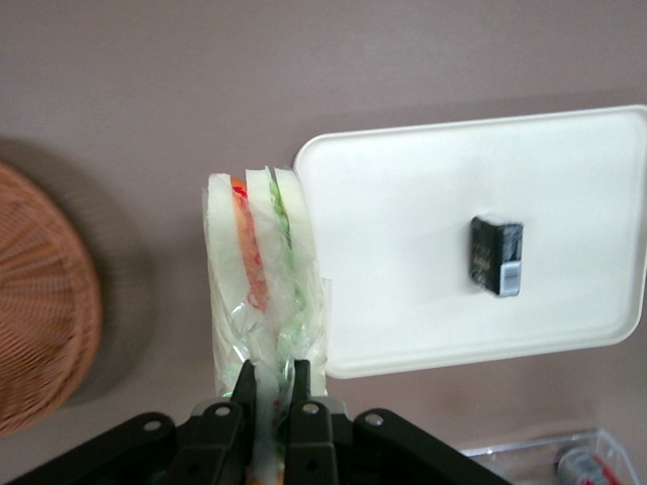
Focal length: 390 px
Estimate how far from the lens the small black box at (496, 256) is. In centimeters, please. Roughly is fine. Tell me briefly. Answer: The depth of the small black box at (496, 256) is 38 centimeters.
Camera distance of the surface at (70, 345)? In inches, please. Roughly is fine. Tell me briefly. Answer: From the viewpoint of this photo, the surface at (70, 345) is 15 inches away.
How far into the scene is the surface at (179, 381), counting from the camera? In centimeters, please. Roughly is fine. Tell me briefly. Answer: Seen from the camera, the surface at (179, 381) lies at a depth of 44 centimeters.
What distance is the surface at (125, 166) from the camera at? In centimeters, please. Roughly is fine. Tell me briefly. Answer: The camera is separated from the surface at (125, 166) by 38 centimeters.
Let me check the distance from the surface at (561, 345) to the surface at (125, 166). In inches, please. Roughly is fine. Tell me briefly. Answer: Taking depth into account, the surface at (561, 345) and the surface at (125, 166) are 21 inches apart.
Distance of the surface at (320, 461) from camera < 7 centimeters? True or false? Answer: false
